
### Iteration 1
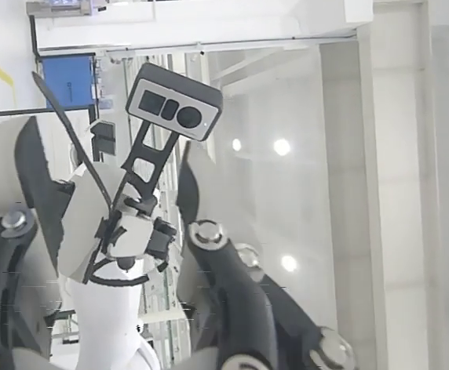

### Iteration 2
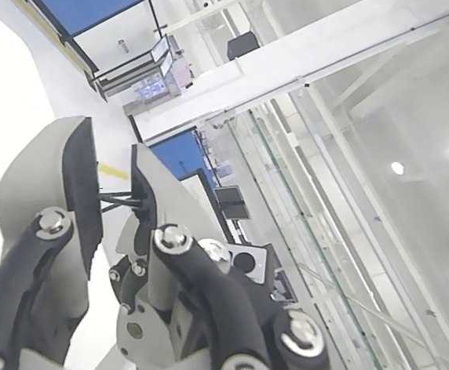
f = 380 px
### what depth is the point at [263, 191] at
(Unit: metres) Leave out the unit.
5.90

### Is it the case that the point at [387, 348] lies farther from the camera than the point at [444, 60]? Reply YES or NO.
YES.

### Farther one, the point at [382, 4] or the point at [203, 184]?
point at [382, 4]

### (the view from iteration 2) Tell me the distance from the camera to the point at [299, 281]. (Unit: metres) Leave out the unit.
5.96

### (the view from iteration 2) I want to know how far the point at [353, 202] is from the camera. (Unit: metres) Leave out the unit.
5.59

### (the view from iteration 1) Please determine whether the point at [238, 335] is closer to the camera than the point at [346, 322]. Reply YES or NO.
YES.

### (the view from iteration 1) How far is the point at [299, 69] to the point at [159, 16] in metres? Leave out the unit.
1.78

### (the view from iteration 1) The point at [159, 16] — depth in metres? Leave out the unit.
3.79

